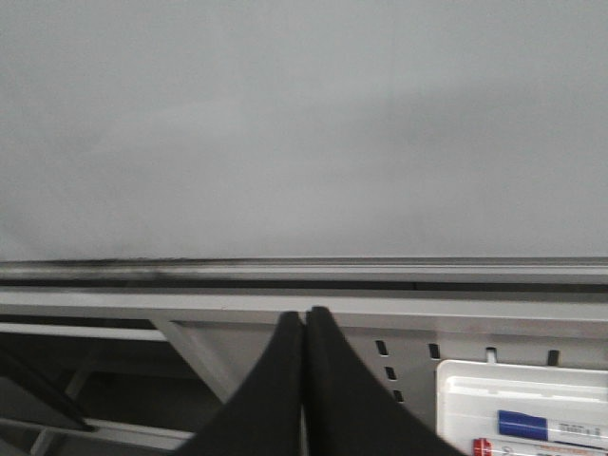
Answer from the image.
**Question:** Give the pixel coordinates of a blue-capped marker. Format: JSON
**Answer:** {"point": [551, 425]}

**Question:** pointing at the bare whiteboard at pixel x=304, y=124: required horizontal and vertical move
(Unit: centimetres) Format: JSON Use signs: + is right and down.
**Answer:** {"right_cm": 0, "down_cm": -3}

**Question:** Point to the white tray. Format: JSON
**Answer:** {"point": [522, 400]}

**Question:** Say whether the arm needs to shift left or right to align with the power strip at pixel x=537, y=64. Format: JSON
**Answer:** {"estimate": null}

